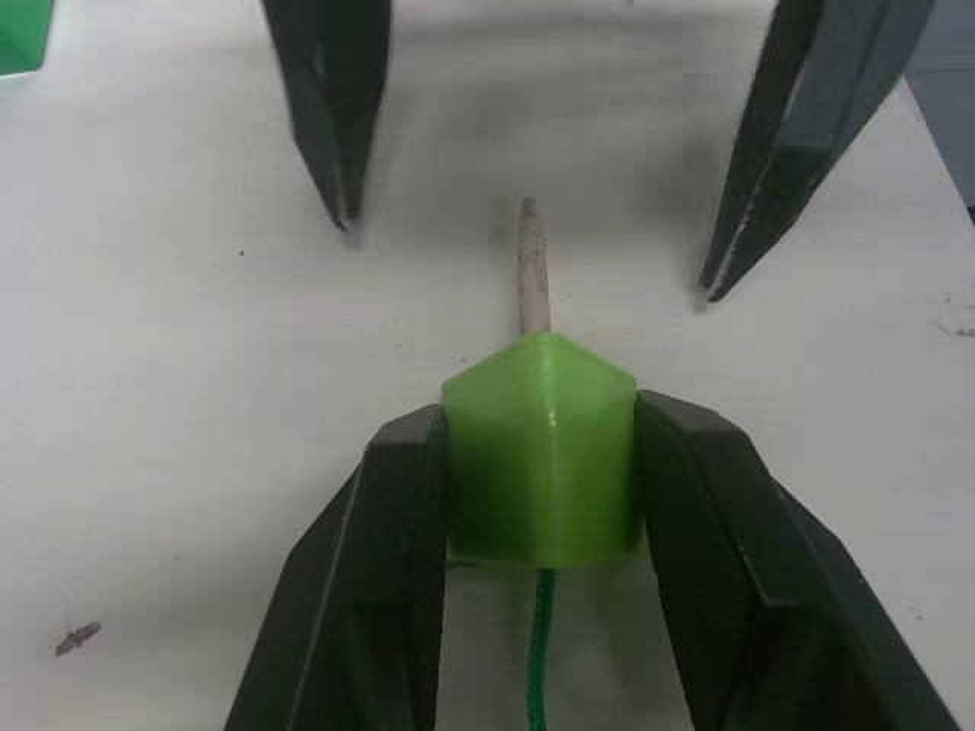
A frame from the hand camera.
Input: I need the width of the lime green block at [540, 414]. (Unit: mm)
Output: 27 millimeters.
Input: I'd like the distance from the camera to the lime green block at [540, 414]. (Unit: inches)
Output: 3.1 inches.
